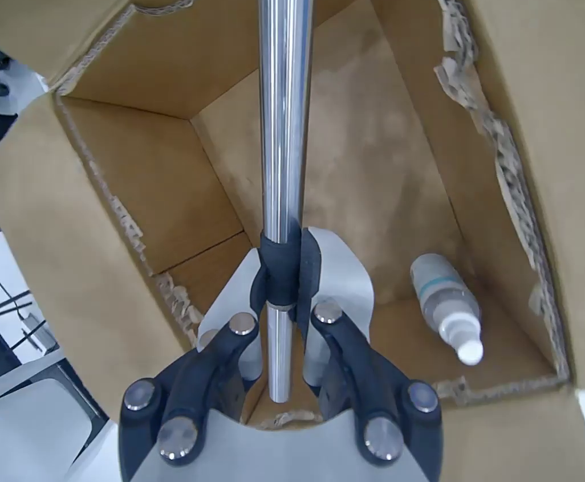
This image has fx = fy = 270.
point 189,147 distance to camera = 30 cm
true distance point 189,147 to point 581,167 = 32 cm
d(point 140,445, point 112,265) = 17 cm
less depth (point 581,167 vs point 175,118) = Point 581,167
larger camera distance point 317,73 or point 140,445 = Point 317,73
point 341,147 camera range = 29 cm
